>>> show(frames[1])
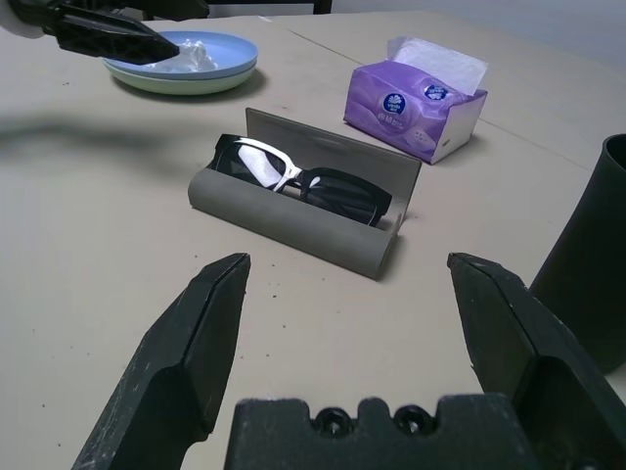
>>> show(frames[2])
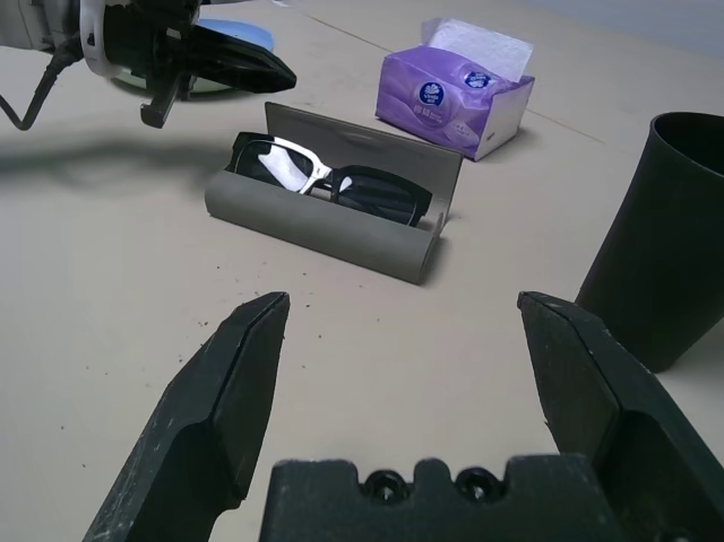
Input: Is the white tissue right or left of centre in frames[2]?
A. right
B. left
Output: A.
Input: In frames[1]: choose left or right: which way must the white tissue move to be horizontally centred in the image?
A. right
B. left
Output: B.
